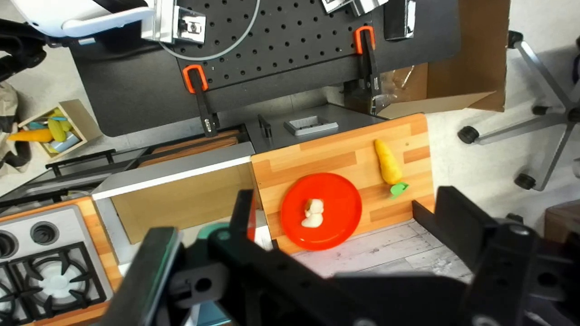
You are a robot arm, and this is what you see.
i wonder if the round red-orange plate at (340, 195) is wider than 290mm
no

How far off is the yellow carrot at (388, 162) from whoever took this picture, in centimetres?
70.4cm

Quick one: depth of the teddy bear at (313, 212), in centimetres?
72.4cm

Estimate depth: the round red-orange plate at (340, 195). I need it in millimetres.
738mm

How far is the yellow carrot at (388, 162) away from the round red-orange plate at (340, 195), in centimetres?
12.6cm

